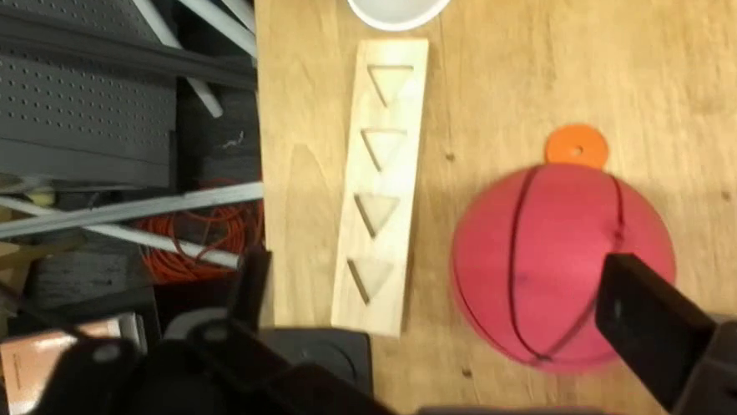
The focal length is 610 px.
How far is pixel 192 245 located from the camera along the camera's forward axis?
56.06 inches

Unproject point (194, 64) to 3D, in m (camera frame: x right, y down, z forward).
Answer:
(-0.314, -0.258, 1.080)

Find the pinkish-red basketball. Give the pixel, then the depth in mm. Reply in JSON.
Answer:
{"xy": [562, 251], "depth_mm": 376}

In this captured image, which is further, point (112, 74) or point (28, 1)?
point (112, 74)

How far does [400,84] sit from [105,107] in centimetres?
87.4

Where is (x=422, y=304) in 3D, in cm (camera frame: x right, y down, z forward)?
(3.8, 6.9, 44.2)

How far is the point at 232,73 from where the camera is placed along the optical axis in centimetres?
114.7

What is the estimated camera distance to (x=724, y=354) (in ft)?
0.37

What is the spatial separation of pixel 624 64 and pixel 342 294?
0.804 ft

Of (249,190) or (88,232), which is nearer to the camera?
(249,190)

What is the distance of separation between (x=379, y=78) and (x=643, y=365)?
1.092ft

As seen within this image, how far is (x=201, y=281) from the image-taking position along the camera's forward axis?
1.07m

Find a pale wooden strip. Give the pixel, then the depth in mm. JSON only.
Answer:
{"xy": [384, 180], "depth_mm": 441}

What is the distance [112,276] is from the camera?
157.3 cm

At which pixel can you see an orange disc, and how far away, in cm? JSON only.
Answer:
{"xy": [577, 144], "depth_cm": 40.7}

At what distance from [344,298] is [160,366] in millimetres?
338

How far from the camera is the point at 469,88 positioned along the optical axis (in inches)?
17.24

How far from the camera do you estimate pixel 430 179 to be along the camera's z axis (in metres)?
0.44

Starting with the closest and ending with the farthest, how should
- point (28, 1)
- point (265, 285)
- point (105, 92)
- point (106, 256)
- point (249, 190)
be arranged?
point (265, 285), point (28, 1), point (105, 92), point (249, 190), point (106, 256)

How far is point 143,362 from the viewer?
108mm
